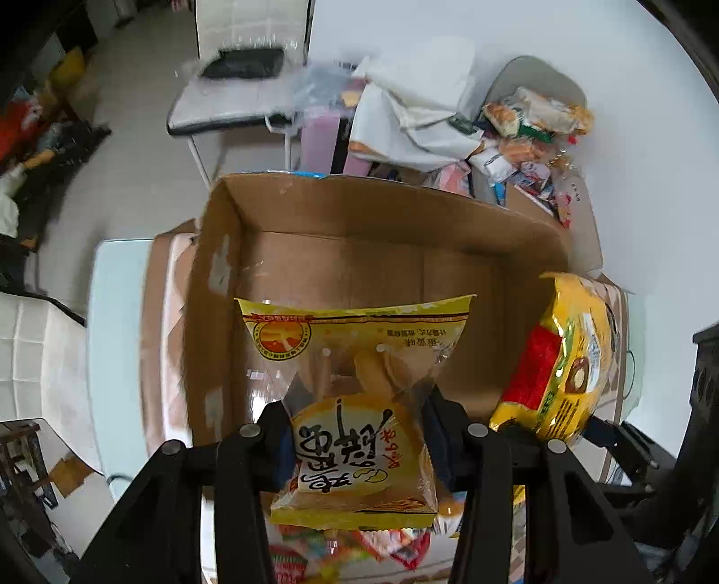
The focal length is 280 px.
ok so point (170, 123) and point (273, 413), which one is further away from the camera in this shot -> point (170, 123)
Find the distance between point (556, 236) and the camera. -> about 232mm
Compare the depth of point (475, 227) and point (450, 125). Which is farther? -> point (450, 125)
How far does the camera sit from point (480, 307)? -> about 312mm
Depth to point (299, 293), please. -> about 272mm
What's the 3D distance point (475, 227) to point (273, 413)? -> about 245mm
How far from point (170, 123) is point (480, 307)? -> about 900mm
